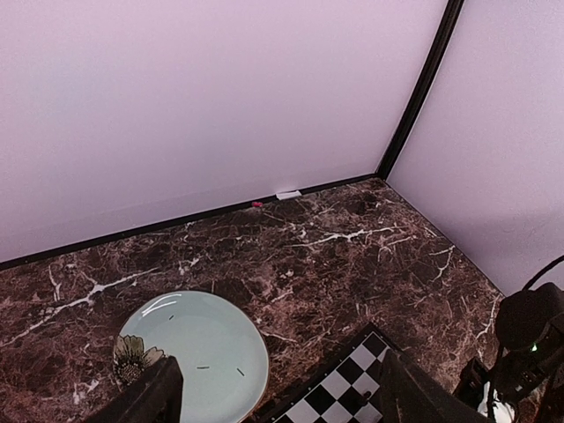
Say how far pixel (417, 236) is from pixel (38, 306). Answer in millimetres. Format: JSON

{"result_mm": 764}

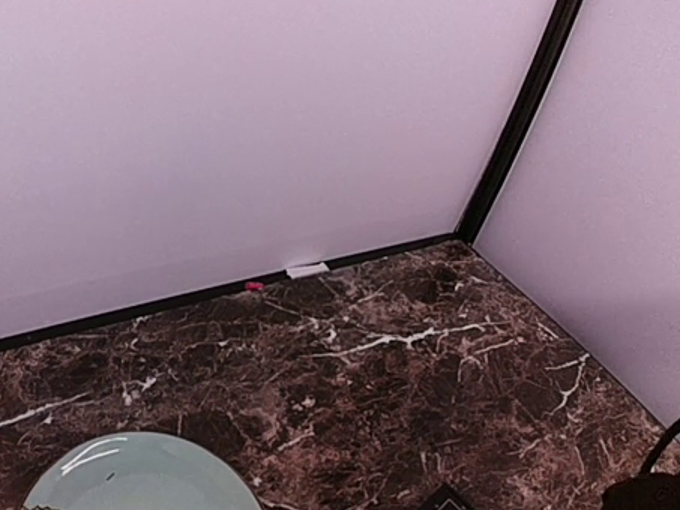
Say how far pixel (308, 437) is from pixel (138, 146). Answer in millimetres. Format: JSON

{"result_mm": 317}

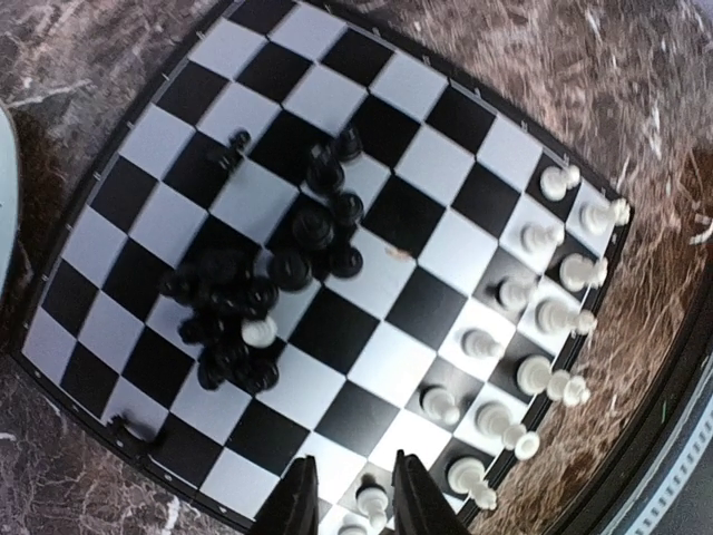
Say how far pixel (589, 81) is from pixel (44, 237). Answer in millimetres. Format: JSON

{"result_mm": 372}

